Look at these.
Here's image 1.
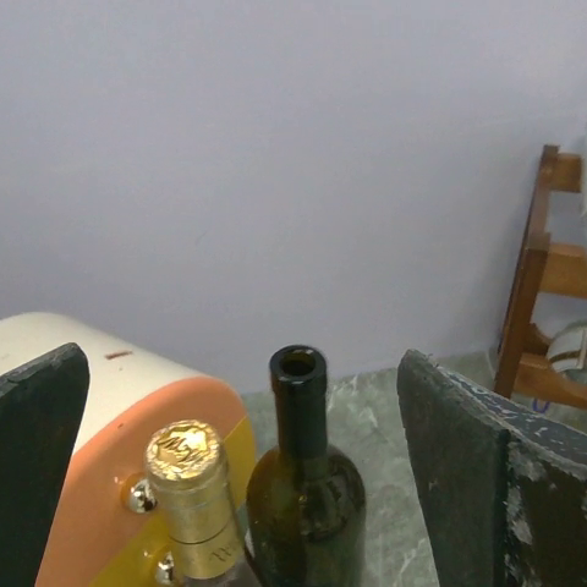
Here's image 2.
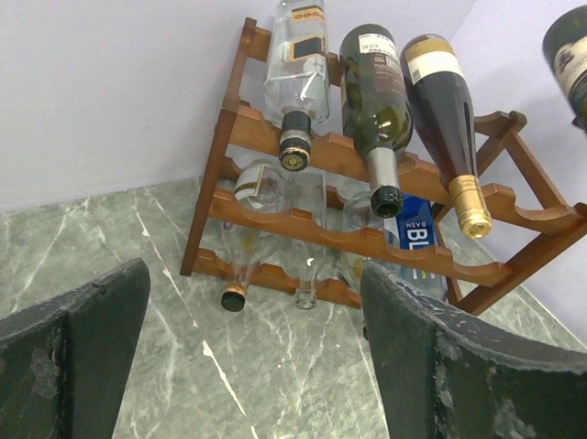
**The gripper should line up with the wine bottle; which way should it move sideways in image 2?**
right

